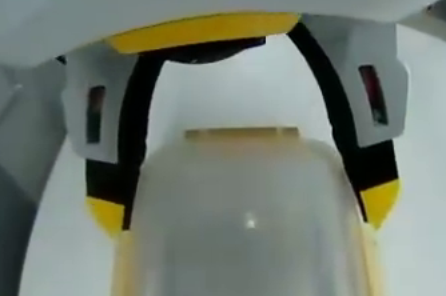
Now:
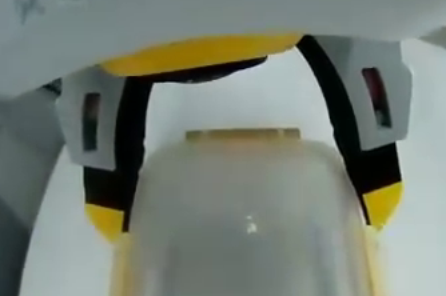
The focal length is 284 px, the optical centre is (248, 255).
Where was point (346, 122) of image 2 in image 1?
on the gripper
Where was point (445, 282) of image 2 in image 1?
[422, 208]
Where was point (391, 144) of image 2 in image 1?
on the gripper
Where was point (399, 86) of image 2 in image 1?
on the gripper
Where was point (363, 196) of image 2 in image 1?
on the gripper
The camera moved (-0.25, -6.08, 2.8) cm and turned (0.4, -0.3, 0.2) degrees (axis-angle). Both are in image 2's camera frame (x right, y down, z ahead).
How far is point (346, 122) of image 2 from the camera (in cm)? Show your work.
Match in image 1: it moves with the camera, so can't triangulate
Depth by eye ≈ 9.1 cm
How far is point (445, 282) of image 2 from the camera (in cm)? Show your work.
Match in image 1: (422, 208)
Lens distortion: too large to triangulate
Depth by eye ≈ 18.3 cm
